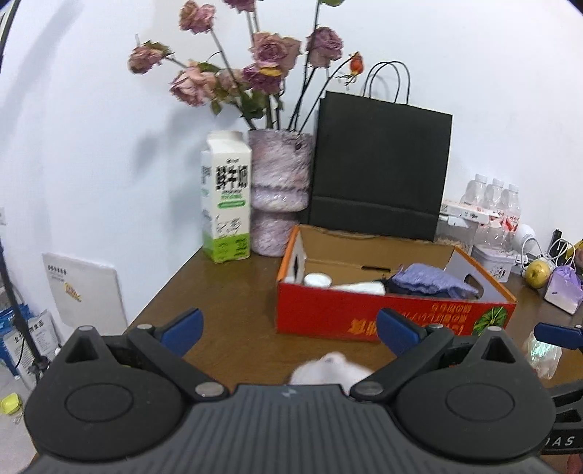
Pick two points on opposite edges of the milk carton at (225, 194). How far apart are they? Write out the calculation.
True span ≈ 23.6 cm
Endpoints: (225, 261), (226, 131)
Span in pixels = √((226 − 225)² + (261 − 131)²) = 130 px
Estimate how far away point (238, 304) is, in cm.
36.8
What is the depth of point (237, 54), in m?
0.501
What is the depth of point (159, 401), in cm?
5.0
